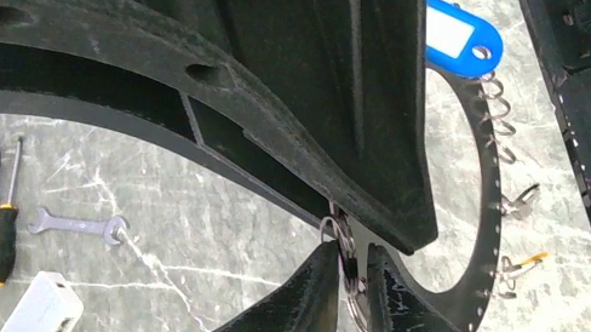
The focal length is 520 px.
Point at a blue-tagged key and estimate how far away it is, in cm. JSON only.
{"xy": [463, 35], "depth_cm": 15.2}
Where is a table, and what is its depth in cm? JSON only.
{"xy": [213, 251], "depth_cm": 52.4}
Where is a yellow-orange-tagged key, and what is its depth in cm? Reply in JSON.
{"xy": [523, 259], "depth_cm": 40.2}
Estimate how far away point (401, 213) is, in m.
0.140
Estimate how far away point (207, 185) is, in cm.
54.6
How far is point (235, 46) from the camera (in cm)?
10.6
